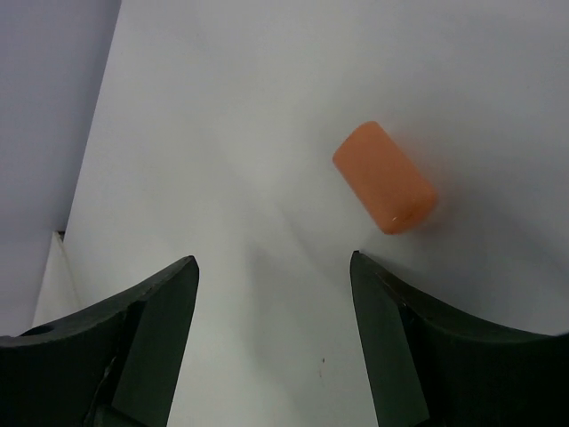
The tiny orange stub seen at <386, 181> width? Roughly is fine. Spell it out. two centimetres
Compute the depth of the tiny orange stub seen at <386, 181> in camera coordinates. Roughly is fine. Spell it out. twelve centimetres
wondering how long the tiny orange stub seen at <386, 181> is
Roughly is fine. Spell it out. four centimetres
